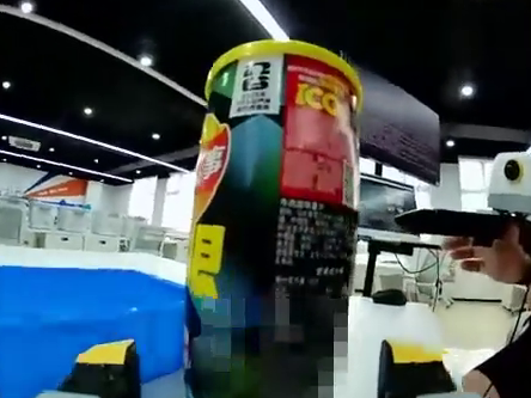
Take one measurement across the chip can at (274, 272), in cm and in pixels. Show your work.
True size ≈ 5.7 cm
Opposite edges: (188, 264), (351, 280)
Size in the image = √((351 - 188)² + (280 - 264)²) = 164 px
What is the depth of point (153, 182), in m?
5.798
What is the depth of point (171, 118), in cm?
392.5
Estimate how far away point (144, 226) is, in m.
2.554
